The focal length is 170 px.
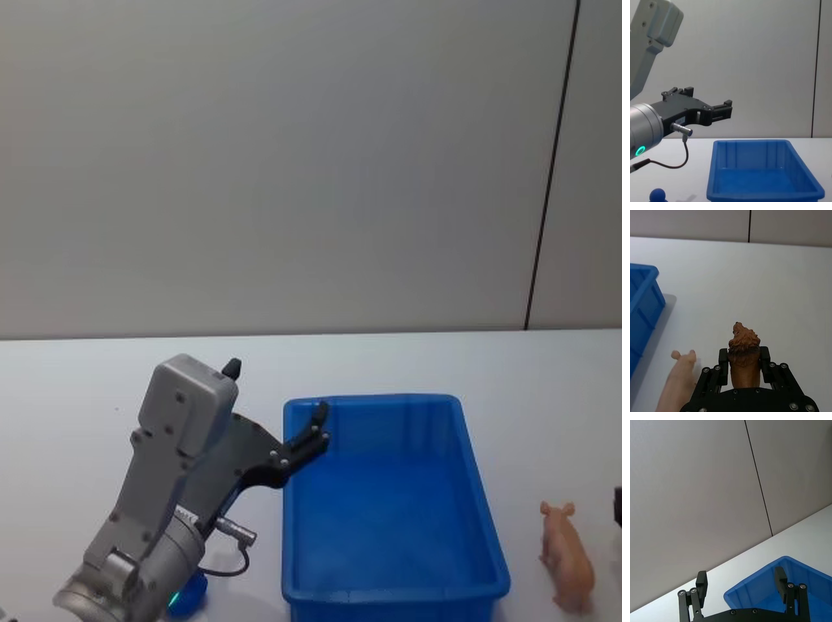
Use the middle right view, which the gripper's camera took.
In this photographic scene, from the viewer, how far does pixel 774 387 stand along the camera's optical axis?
13.1cm

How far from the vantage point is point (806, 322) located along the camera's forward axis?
27.5 cm

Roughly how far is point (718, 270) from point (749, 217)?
0.15 metres

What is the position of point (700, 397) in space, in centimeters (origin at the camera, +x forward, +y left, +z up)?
(11.8, 2.1, -6.1)

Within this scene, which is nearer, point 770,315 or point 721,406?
point 721,406

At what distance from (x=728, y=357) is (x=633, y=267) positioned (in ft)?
0.69

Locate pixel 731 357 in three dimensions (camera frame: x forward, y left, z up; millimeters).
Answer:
(155, 0, -43)

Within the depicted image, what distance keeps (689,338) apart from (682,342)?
0.01 metres

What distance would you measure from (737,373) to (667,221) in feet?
1.41

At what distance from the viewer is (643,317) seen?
23.9cm

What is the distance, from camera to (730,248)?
1.362 feet

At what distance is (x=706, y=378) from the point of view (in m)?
0.14

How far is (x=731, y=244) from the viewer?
42.8 centimetres

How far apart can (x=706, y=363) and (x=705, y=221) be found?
34.7cm

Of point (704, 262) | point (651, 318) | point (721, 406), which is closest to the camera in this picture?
point (721, 406)

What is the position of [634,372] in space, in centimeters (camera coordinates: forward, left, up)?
(23.0, 13.1, -8.4)

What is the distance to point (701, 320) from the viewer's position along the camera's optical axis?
284 millimetres

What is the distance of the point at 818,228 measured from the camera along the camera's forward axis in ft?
1.26

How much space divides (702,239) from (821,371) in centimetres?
41.2

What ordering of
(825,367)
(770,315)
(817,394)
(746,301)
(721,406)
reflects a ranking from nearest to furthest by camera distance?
(721,406) → (817,394) → (825,367) → (770,315) → (746,301)

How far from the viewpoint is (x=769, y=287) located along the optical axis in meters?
0.33

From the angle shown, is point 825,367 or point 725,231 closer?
point 825,367

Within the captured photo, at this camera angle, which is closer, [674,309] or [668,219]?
[674,309]
